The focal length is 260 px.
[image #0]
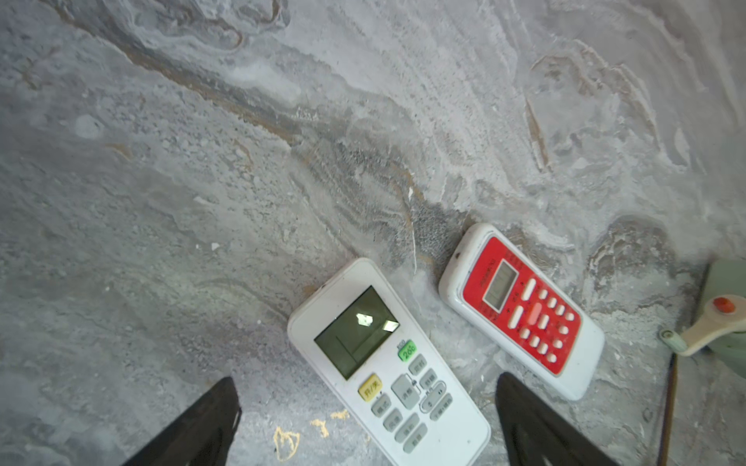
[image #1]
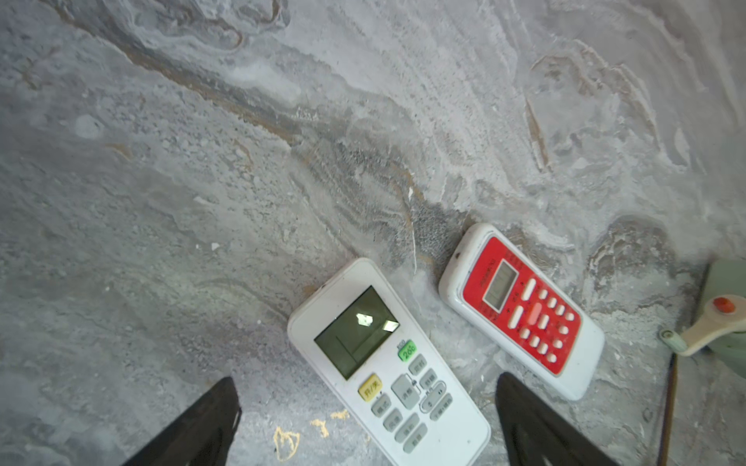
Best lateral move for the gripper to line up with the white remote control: right.
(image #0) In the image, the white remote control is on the right.
